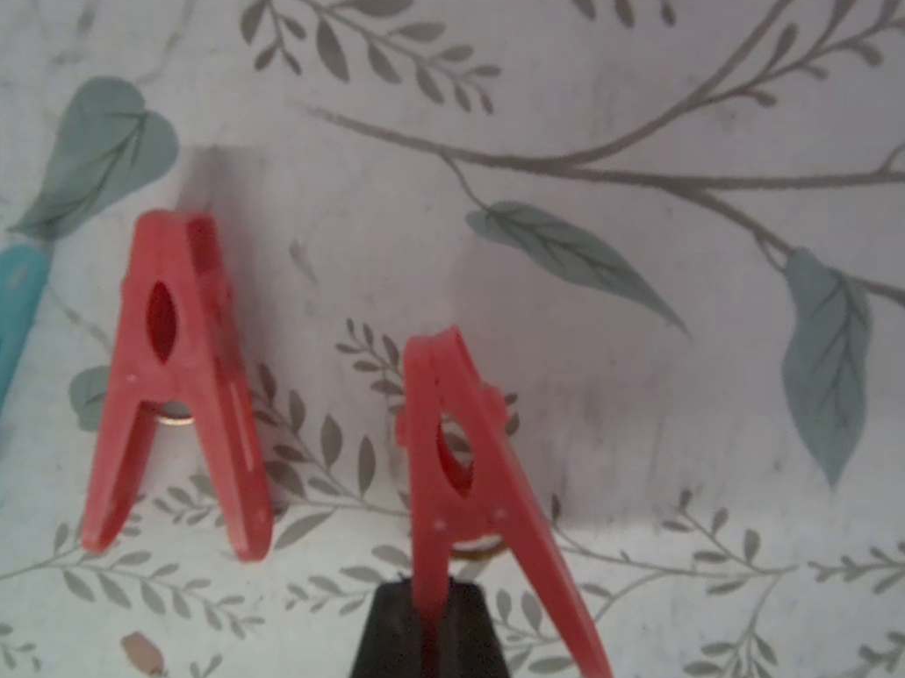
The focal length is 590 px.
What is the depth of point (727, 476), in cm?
10.6
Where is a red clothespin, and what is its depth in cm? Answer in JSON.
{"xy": [472, 499], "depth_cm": 8.3}
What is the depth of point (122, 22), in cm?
9.6
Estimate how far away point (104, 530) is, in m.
0.100
